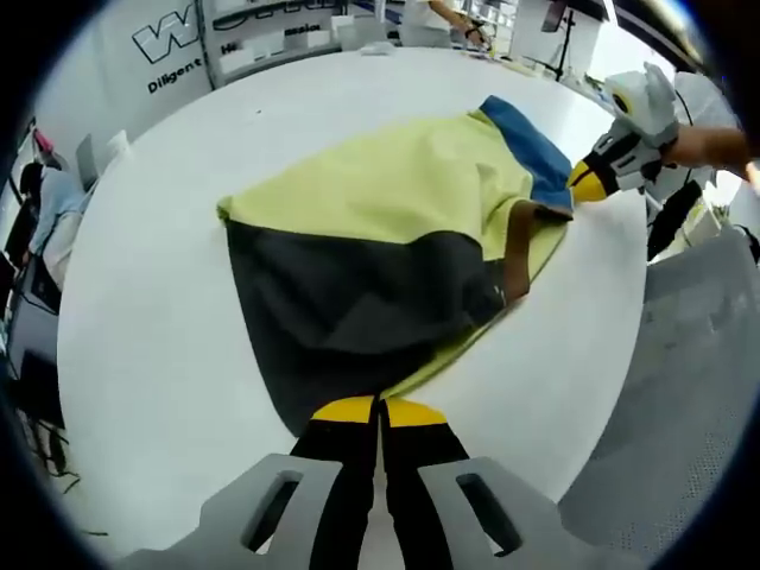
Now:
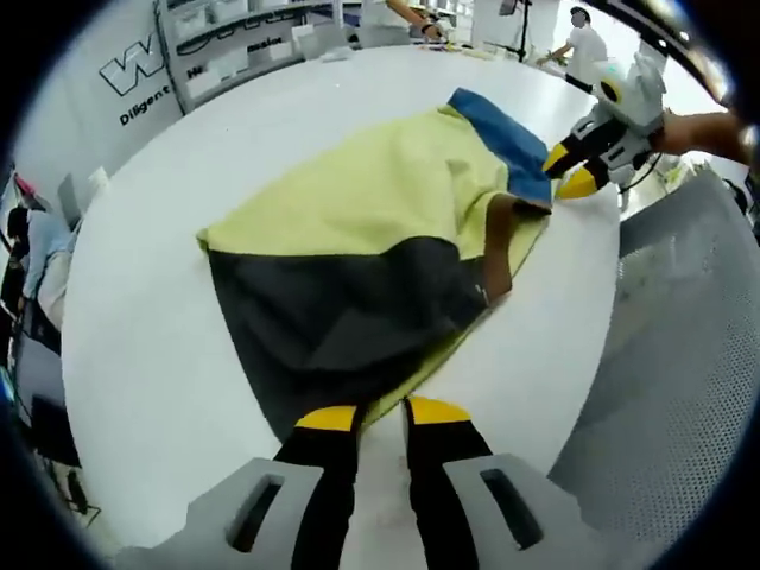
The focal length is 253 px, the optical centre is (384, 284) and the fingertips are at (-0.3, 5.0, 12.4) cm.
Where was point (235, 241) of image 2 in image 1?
[257, 214]
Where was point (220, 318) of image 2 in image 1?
[232, 290]
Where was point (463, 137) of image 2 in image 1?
[492, 144]
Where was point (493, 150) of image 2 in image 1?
[520, 160]
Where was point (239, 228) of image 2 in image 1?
[262, 202]
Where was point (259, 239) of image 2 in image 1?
[282, 215]
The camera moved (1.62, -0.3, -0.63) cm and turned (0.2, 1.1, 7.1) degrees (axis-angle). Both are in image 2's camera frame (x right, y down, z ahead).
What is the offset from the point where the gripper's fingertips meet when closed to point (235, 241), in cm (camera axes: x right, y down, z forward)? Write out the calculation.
In image 1: (257, 214)
Lens distortion: too large to triangulate
Estimated depth ~ 15.8 cm
Right of the camera ~ -10.8 cm
Down from the camera ~ -3.1 cm
Offset = (right, down, depth) - fingertips = (-10.8, -3.1, 15.8) - (-0.3, 5.0, 12.4) = (-10.5, -8.1, 3.4) cm
Between the fingers? no
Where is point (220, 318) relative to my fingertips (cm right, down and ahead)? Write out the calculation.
In image 1: (232, 290)
Lens distortion: too large to triangulate
Estimated depth ~ 14.8 cm
Right of the camera ~ -11.5 cm
Down from the camera ~ 2.4 cm
Offset = (right, down, depth) - fingertips = (-11.5, 2.4, 14.8) - (-0.3, 5.0, 12.4) = (-11.2, -2.6, 2.4) cm
Between the fingers? no
